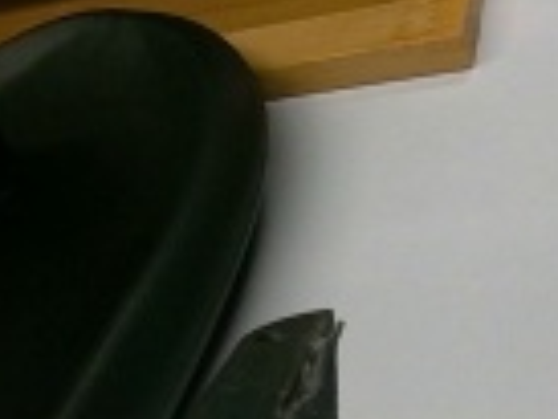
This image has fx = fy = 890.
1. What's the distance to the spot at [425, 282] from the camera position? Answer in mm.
174 mm
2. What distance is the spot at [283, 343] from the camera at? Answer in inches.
3.8 in
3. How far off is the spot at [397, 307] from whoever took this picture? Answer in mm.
173 mm
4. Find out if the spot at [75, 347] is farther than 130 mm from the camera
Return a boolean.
True
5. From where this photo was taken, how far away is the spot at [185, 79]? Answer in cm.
21.8 cm
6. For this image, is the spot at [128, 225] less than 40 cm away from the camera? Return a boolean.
True
